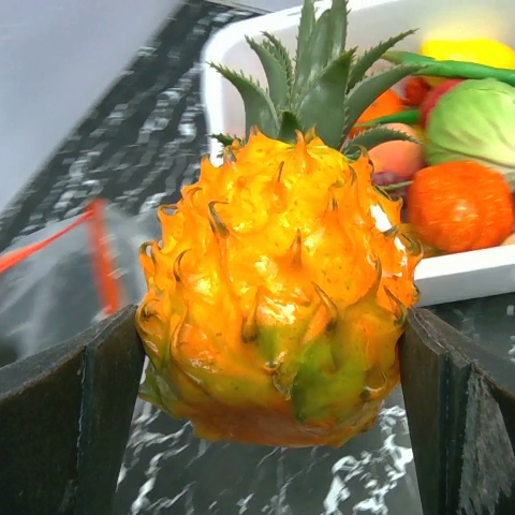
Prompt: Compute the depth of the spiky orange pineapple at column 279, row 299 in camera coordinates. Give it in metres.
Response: approximately 0.119 metres

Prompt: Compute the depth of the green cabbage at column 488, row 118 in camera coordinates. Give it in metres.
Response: approximately 0.362 metres

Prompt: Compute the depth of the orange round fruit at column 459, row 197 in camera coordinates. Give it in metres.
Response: approximately 0.336 metres

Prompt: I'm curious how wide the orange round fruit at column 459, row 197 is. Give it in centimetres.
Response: approximately 7.5 centimetres

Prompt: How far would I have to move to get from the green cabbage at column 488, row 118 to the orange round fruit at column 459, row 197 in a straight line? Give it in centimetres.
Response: approximately 7.8 centimetres

